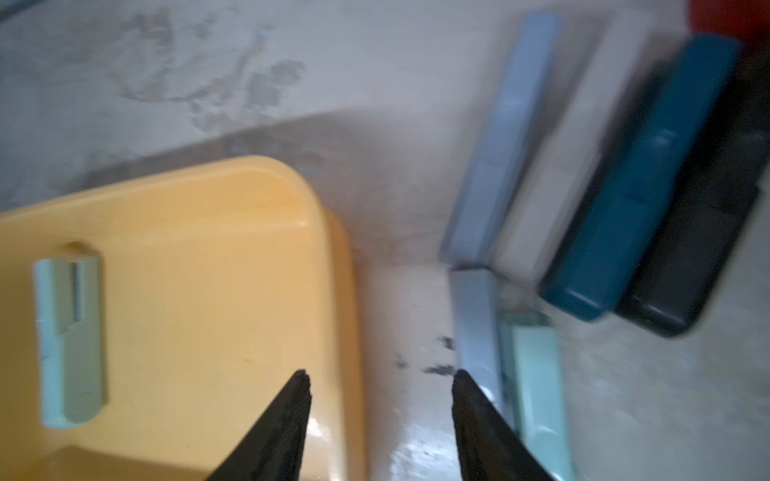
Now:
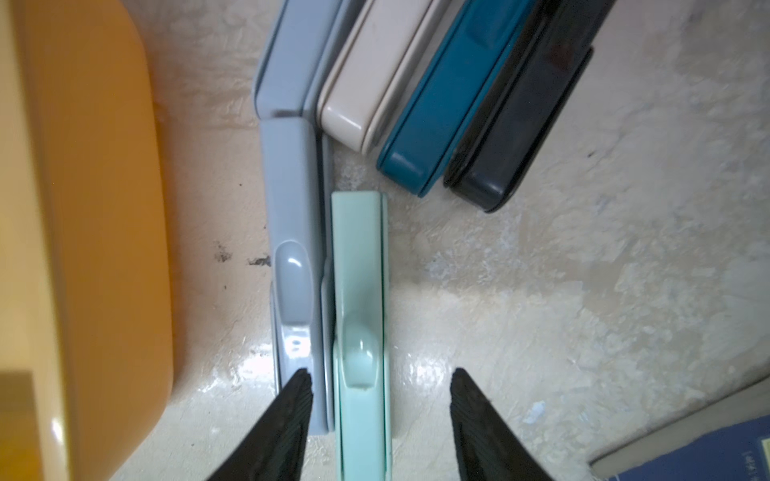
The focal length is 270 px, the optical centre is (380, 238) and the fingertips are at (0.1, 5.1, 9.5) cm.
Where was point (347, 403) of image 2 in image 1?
out of view
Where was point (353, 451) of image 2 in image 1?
out of view
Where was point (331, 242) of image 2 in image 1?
[513, 367]
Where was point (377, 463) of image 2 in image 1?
out of view
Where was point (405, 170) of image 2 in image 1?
[578, 304]
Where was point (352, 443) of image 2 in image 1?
out of view
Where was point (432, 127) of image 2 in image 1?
[602, 269]
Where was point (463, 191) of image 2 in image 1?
[640, 320]
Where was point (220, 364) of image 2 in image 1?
[399, 462]
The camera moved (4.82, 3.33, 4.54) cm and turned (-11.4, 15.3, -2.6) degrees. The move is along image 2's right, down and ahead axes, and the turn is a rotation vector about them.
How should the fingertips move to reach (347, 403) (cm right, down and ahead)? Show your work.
In image 1: out of view, so can't triangulate
Depth ≈ 12.5 cm
Right of the camera ≈ -1.6 cm
Down from the camera ≈ 7.1 cm
From the fingertips = (right, down, depth) − fingertips = (-1.6, 7.1, 12.5) − (0.1, 5.1, 9.5) = (-1.7, 2.0, 3.0) cm
Between the fingers? no
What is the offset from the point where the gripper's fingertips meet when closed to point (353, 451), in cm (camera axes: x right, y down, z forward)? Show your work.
In image 1: out of view, so can't triangulate
Depth ≈ 12.7 cm
Right of the camera ≈ -1.3 cm
Down from the camera ≈ 9.3 cm
From the fingertips = (right, down, depth) − fingertips = (-1.3, 9.3, 12.7) − (0.1, 5.1, 9.5) = (-1.4, 4.2, 3.2) cm
Between the fingers? no
